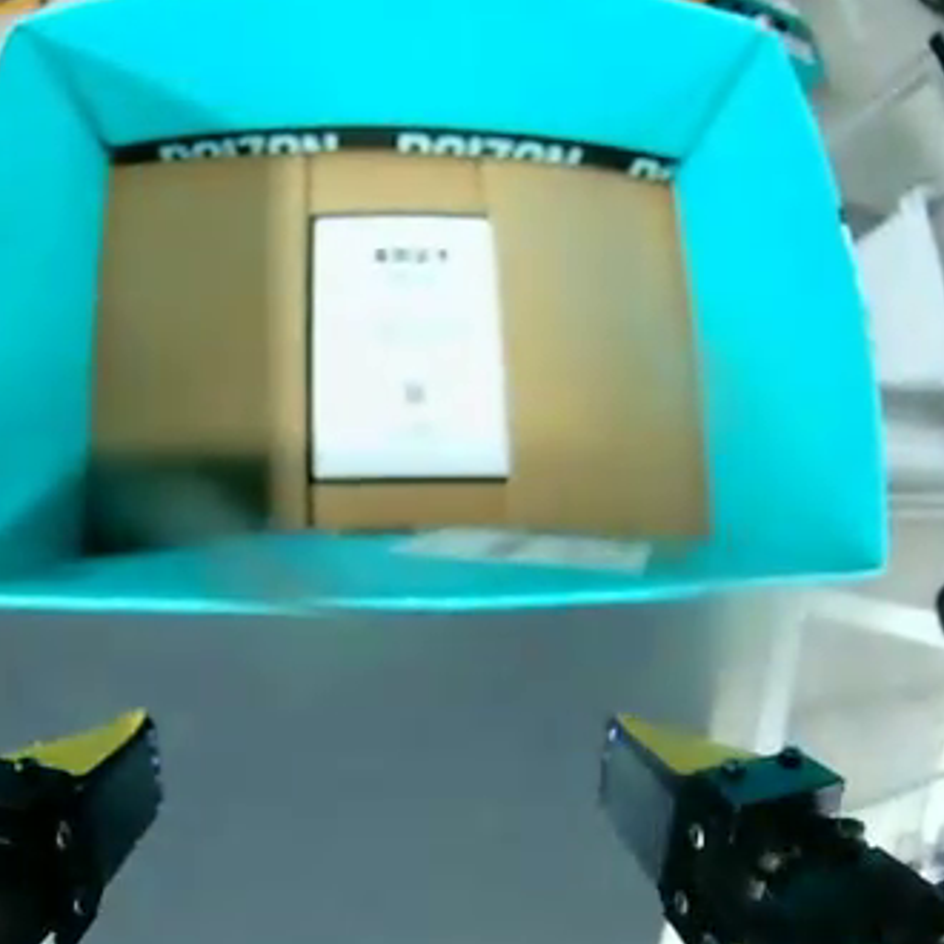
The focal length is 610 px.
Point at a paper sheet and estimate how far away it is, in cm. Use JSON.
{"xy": [410, 350], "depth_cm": 34.7}
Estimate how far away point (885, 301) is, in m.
0.351
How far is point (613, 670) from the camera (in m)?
0.353
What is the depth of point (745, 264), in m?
0.282
